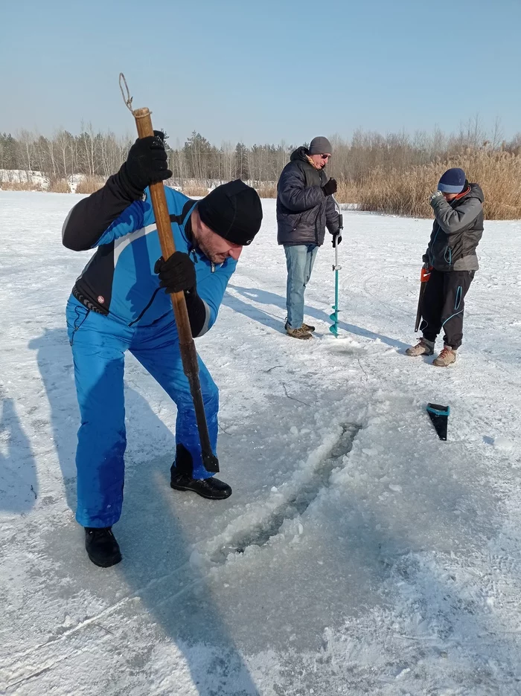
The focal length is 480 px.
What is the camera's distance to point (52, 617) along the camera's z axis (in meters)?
1.91

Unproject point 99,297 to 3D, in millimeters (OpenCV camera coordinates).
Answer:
(-721, -228, 2129)

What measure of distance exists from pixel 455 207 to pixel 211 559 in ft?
11.6

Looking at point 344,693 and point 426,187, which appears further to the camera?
point 426,187

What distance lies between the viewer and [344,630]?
1865 mm

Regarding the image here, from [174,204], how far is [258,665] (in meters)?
1.93

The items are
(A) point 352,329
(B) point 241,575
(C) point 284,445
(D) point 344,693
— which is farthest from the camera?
(A) point 352,329

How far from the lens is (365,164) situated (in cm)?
3466

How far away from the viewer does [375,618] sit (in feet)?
6.31

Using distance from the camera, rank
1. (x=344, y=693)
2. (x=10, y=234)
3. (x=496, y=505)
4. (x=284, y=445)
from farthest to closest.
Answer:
(x=10, y=234) → (x=284, y=445) → (x=496, y=505) → (x=344, y=693)

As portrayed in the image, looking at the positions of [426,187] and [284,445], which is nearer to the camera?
[284,445]

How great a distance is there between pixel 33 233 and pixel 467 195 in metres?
10.4

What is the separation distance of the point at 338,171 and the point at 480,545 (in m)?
36.7

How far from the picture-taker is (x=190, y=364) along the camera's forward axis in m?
2.24

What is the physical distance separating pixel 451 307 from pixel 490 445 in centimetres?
159

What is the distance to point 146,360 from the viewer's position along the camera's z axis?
2537 mm

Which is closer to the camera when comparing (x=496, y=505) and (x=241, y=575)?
(x=241, y=575)

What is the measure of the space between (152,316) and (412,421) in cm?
213

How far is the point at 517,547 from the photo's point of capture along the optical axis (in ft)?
7.51

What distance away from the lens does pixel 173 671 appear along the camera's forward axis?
1.71 meters

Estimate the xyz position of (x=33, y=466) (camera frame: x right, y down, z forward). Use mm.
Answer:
(-1362, 711, 2852)

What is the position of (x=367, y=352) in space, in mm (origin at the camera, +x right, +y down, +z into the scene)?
(1069, 41, 4766)

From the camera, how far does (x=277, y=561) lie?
86.1 inches
